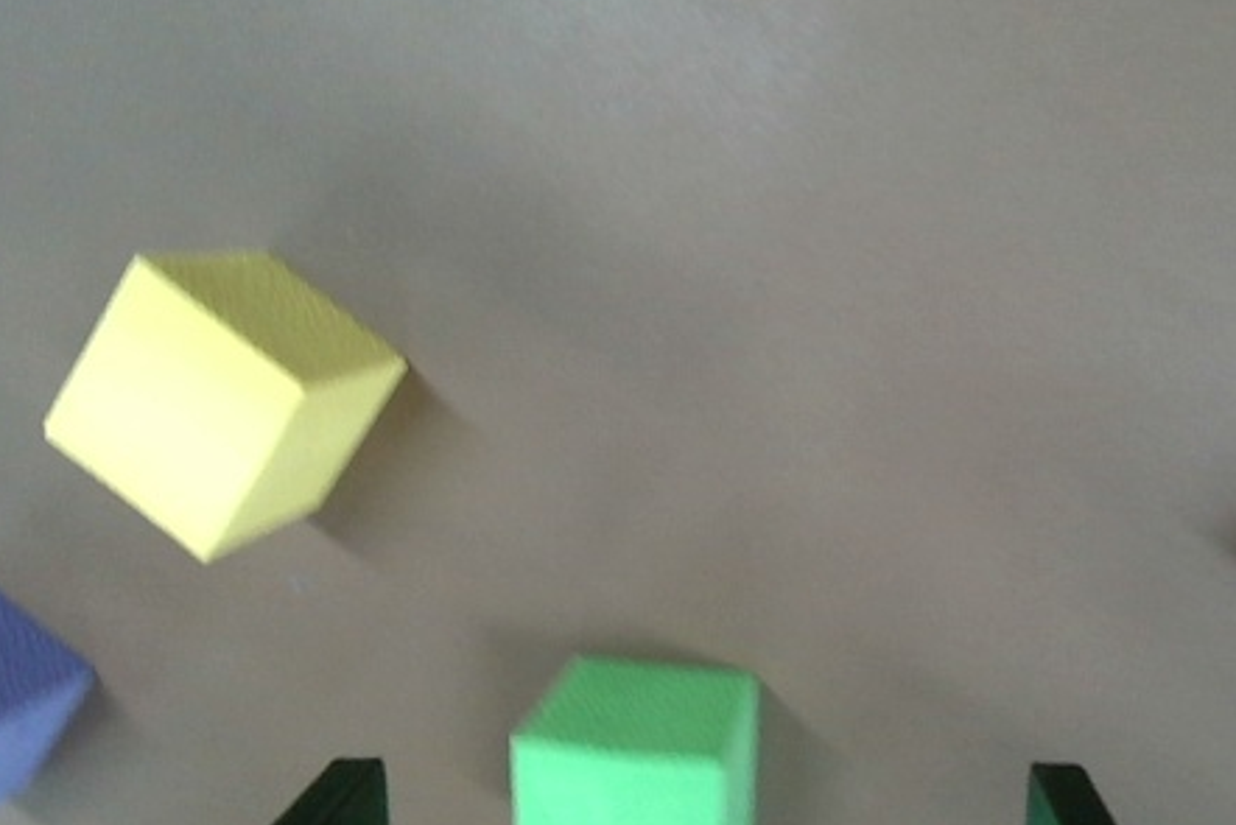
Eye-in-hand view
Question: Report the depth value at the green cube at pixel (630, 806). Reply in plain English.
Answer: Maybe 30.1 cm.

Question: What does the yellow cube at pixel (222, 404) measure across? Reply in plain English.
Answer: 8.6 cm or so.

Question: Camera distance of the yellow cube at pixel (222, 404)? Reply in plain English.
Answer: Close to 29.8 cm.

